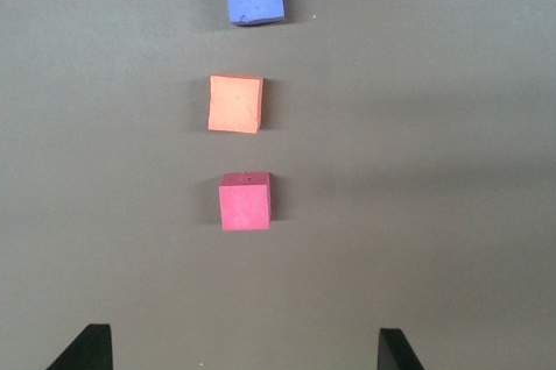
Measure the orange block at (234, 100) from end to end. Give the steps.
Real size ≈ 6.4 cm
Edges: (233, 130), (236, 76)
Size in the image = sqrt((236 - 233)^2 + (130 - 76)^2) = 54 px
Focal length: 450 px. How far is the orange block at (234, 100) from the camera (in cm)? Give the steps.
Distance = focal length * real size / size in the image = 450 * 6.4 / 54 = 53.3 cm
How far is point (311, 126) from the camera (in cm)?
59.4
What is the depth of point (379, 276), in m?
0.65
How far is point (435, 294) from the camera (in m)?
0.65
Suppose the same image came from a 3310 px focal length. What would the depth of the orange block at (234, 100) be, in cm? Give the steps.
Distance = focal length * real size / size in the image = 3310 * 6.4 / 54 = 392.3 cm
